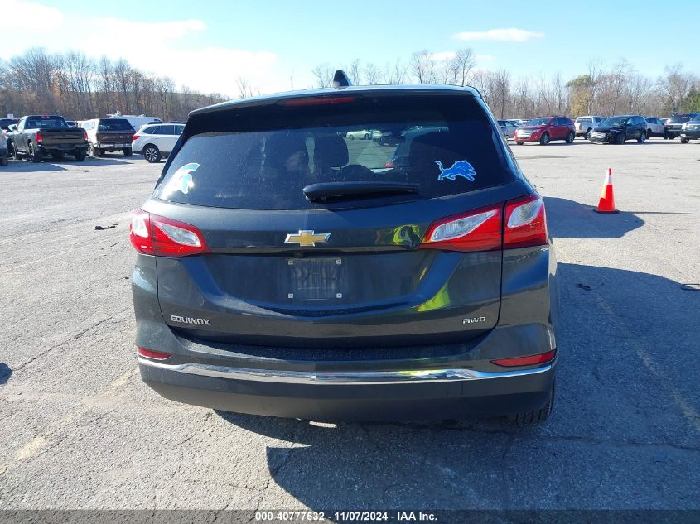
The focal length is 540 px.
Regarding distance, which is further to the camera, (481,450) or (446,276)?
(481,450)

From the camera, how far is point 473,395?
2410 mm

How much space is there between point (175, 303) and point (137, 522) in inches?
40.6

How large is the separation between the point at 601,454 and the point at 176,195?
103 inches

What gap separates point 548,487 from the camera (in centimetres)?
262

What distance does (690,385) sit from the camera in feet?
11.7

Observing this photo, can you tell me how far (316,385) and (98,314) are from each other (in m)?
3.68

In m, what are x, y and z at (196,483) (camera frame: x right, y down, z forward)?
(-0.79, 1.15, 2.78)

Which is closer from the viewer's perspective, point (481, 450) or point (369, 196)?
point (369, 196)

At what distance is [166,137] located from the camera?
2738 cm

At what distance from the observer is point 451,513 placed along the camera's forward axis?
248 centimetres

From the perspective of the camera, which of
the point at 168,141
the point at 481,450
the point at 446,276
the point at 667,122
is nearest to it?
the point at 446,276

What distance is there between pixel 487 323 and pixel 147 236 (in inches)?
67.7

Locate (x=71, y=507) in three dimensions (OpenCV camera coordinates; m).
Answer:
(-1.37, 1.20, 2.64)

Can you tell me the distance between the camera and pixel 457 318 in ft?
7.77

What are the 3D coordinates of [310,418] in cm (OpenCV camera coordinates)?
(-19, 75, 256)

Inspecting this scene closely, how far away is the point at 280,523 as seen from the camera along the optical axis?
248 cm

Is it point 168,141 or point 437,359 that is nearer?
point 437,359

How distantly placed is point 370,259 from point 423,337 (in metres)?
0.42

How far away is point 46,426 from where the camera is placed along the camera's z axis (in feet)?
11.0

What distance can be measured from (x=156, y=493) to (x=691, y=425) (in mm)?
2986

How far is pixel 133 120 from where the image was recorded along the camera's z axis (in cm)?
4684

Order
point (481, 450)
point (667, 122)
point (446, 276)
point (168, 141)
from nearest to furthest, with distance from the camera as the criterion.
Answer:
point (446, 276), point (481, 450), point (168, 141), point (667, 122)
